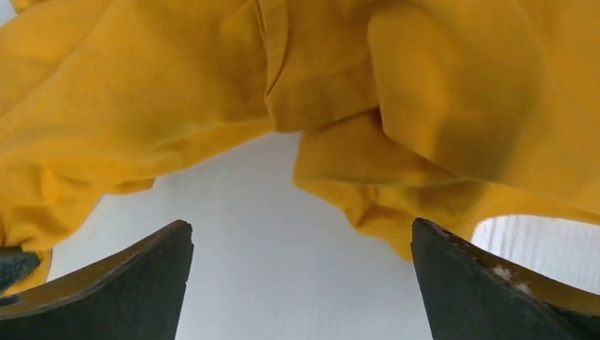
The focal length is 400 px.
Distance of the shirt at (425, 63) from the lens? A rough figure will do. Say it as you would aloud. thirteen centimetres
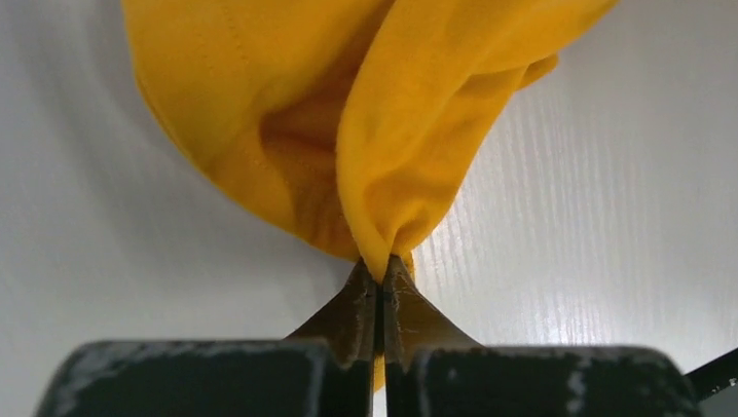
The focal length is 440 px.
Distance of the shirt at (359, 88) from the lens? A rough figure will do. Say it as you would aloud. twelve centimetres
